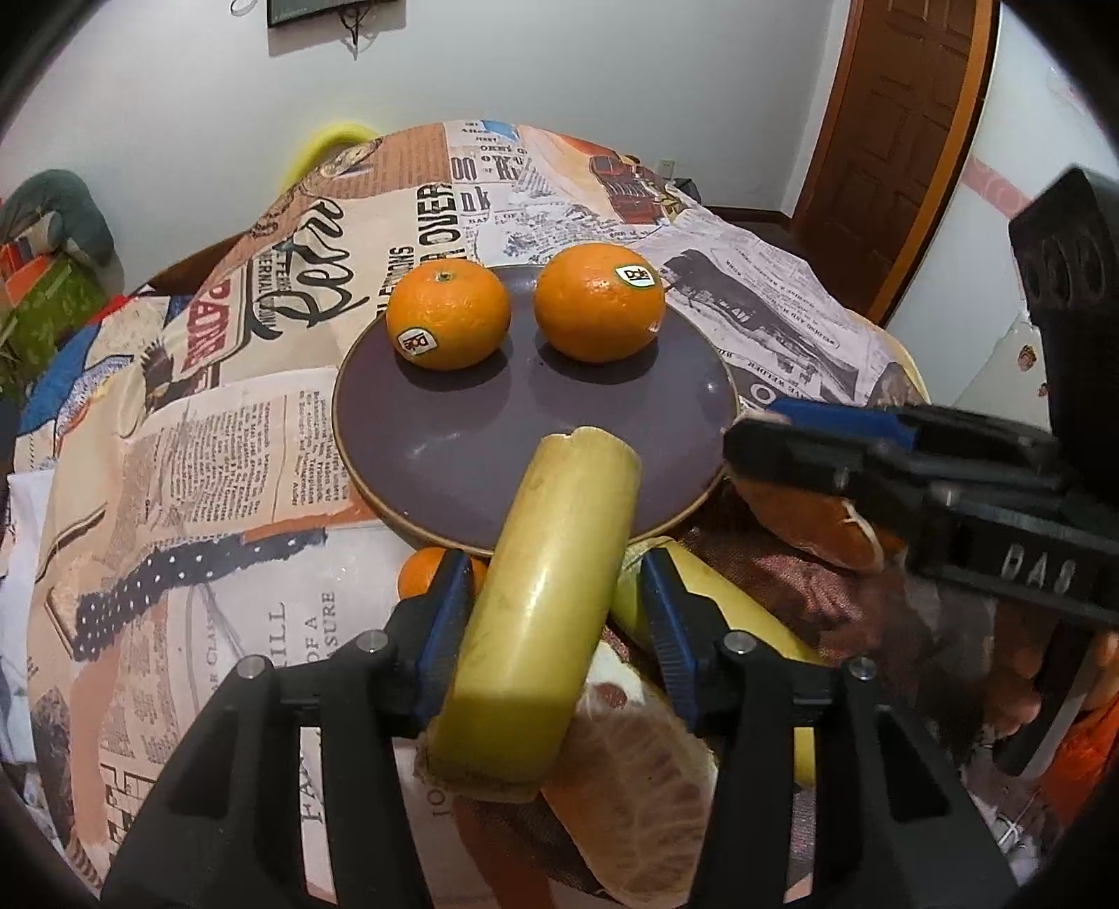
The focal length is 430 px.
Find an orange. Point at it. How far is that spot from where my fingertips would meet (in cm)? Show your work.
Where the fingertips would meet: pixel (560, 563), depth ≈ 13.1 cm
Orange: pixel (600, 298), depth ≈ 18.8 cm
Forward = object depth - fingertip depth = 18.8 - 13.1 = 5.7 cm
Right of the fingertips ≈ 1.8 cm
Down from the fingertips ≈ -10.5 cm
Total distance = √(forward² + right² + down²) = √(5.7² + 1.8² + (-10.5)²) = 12.1 cm
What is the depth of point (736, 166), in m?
1.60
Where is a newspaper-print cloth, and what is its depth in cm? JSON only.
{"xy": [208, 528], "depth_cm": 13.9}
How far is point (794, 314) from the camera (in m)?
0.31
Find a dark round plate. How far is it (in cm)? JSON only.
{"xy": [437, 449], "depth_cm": 18.3}
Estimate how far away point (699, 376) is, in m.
0.21
